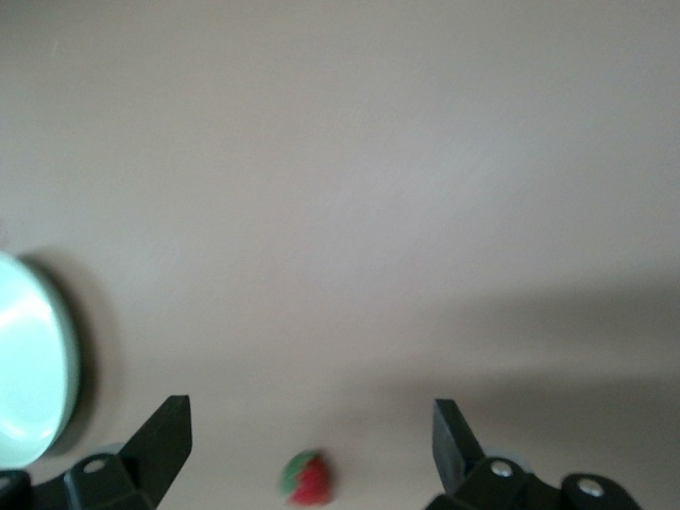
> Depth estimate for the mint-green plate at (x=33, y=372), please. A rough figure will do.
approx. 385 millimetres
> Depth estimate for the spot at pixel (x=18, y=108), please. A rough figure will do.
approx. 383 millimetres
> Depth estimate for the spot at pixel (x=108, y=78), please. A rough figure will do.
approx. 337 millimetres
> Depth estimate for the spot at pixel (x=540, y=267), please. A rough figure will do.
approx. 223 millimetres
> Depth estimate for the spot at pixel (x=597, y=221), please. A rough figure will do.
approx. 212 millimetres
